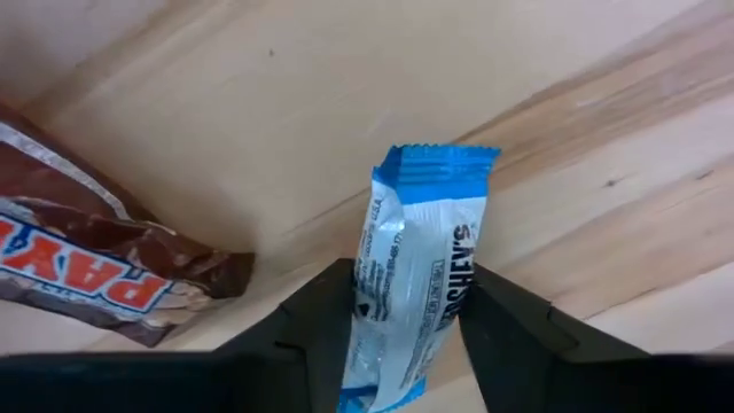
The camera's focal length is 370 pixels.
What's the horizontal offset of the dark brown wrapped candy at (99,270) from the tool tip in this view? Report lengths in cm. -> left by 6.7 cm
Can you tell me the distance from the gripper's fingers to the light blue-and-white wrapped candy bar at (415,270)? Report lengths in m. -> 0.029 m
